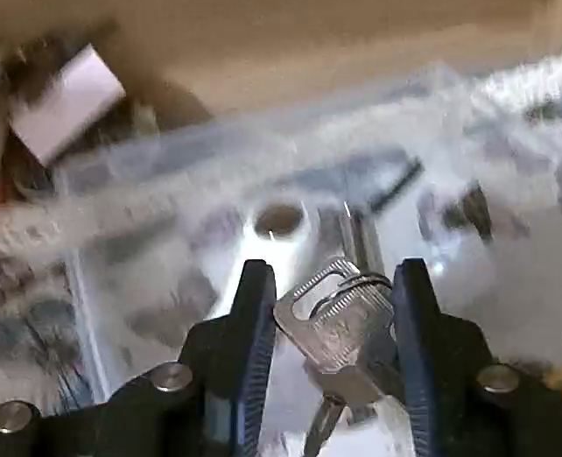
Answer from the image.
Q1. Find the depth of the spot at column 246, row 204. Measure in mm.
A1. 360 millimeters

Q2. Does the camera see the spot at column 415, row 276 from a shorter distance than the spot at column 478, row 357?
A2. No

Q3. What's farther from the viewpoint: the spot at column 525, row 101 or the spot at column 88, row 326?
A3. The spot at column 525, row 101

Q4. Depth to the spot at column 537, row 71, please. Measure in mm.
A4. 434 millimeters

